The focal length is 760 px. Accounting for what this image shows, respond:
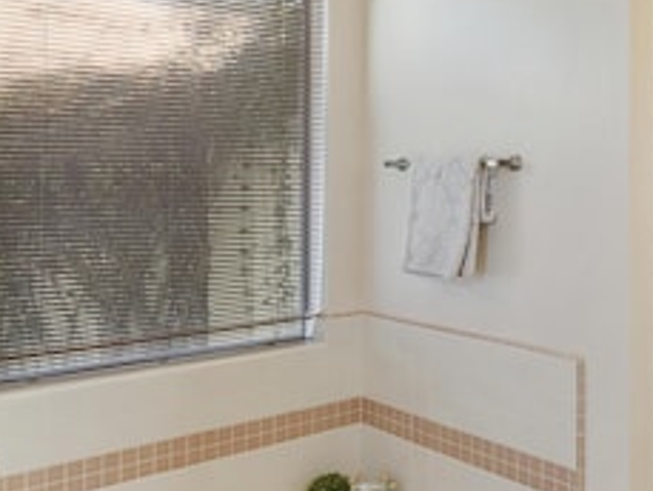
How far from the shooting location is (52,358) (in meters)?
2.57

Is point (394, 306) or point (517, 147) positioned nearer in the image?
point (517, 147)

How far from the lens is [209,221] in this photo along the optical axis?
2.82 metres

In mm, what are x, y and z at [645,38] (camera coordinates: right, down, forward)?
(921, -597, 2027)

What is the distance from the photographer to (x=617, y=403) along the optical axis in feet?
6.80

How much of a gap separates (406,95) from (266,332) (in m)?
1.03

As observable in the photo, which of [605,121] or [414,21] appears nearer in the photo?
[605,121]

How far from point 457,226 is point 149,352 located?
3.63 ft

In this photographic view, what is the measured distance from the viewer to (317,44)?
9.94 feet

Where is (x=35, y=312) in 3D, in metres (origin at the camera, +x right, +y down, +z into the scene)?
(-0.83, 0.20, 2.55)

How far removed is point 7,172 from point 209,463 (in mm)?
1128

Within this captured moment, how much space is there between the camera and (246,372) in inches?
112

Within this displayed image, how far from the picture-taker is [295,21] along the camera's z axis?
298 centimetres

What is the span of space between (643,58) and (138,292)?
177 cm

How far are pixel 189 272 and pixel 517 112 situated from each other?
4.11 ft

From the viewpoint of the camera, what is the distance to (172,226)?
2.75 m

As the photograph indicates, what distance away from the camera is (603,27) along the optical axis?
2066 millimetres

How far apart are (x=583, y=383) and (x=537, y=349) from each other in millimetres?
199

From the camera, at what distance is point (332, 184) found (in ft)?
10.1

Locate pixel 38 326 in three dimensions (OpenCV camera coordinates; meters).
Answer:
(-0.83, 0.24, 2.55)
